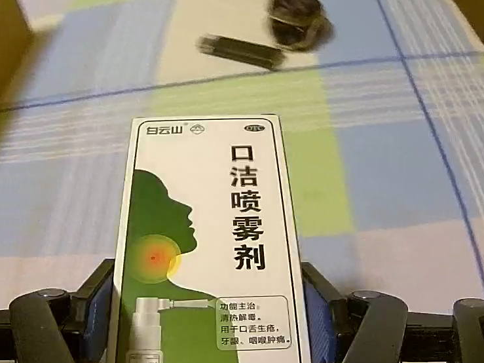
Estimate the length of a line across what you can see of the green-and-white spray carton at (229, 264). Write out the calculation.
Actual size ≈ 5.0 cm
Endpoints: (114, 268), (299, 263)
Size in pixels = sqrt((299 - 114)^2 + (268 - 263)^2) = 185 px
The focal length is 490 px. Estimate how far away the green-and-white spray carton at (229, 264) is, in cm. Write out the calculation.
Distance = focal length * actual size / size in pixels = 490 * 5.0 / 185 = 13.2 cm
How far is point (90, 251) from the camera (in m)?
0.32
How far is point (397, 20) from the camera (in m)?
0.44
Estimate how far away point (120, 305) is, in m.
0.12
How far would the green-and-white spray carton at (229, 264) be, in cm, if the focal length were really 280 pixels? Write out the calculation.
Distance = focal length * actual size / size in pixels = 280 * 5.0 / 185 = 7.6 cm
